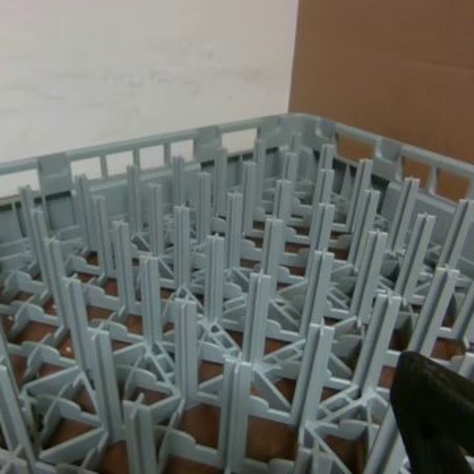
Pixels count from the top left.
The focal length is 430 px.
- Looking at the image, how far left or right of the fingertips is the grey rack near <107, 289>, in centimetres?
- It comes to 6.5 centimetres to the left.
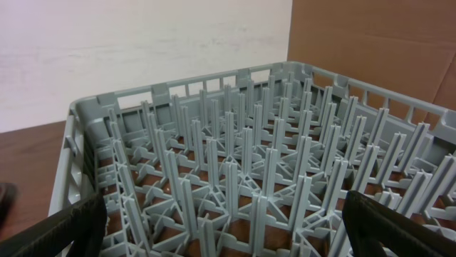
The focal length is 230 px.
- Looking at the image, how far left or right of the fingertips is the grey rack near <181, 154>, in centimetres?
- It comes to 7.8 centimetres to the left.
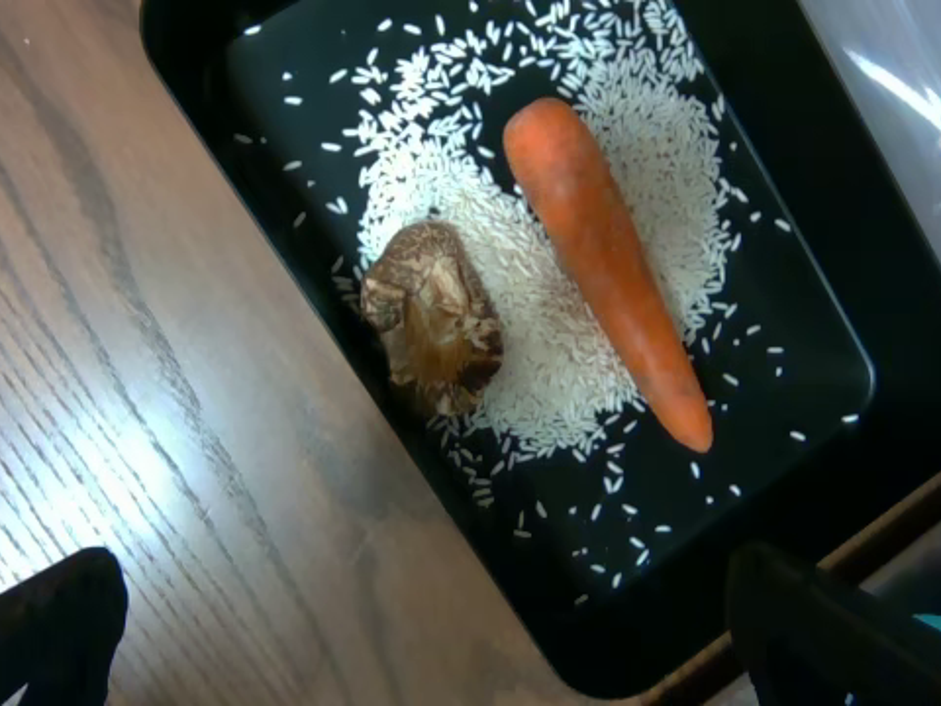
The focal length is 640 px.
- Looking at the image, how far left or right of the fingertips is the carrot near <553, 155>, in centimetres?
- It comes to 4.2 centimetres to the right.
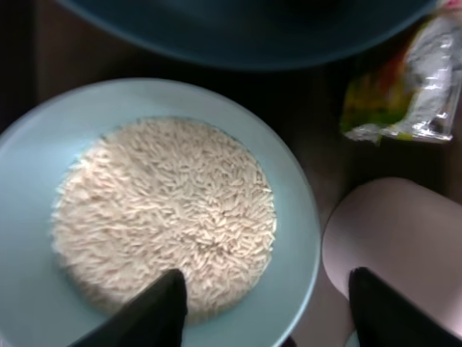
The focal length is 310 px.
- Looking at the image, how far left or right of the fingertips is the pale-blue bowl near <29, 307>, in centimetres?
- It comes to 9.0 centimetres to the left.
